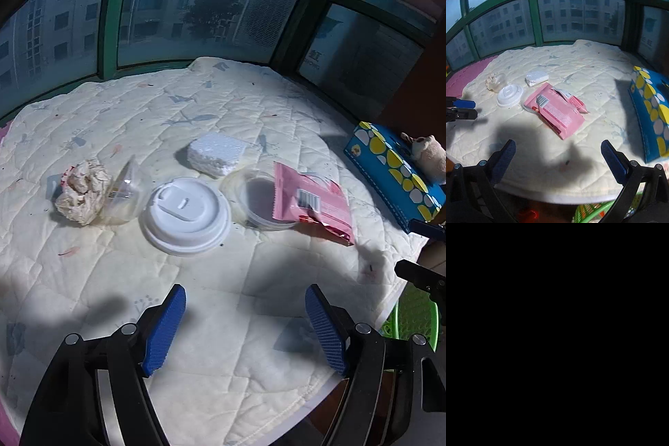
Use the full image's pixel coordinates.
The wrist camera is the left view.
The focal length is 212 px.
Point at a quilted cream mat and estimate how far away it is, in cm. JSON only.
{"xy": [210, 103], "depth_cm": 35.5}
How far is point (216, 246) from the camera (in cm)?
20.9
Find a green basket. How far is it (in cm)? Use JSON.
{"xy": [413, 323], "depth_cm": 40.1}
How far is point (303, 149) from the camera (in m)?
0.344
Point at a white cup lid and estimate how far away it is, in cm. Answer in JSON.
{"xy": [186, 216], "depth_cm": 19.7}
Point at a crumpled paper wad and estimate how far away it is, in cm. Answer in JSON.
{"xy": [81, 192], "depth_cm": 16.1}
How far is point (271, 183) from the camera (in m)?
0.276
